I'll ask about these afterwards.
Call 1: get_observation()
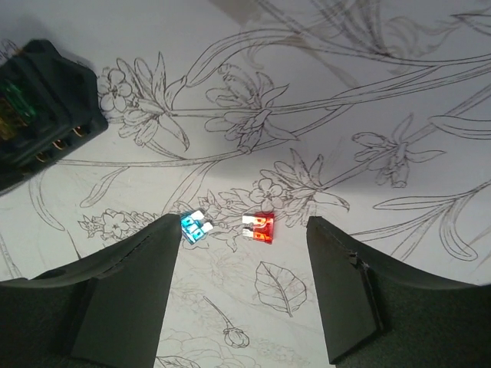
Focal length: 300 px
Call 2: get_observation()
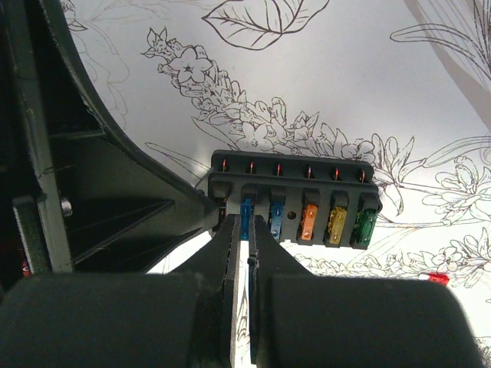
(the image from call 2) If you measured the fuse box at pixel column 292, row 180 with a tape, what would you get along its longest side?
Tip to tip, the fuse box at pixel column 292, row 180 measures about 3.6 inches.
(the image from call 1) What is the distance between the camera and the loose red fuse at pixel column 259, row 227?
The loose red fuse at pixel column 259, row 227 is at a depth of 7.2 inches.
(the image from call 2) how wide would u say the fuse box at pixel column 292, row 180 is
In reality, the fuse box at pixel column 292, row 180 is 1.8 inches wide.
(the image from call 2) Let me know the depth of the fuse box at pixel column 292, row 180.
From the lens, the fuse box at pixel column 292, row 180 is about 6.3 inches away.
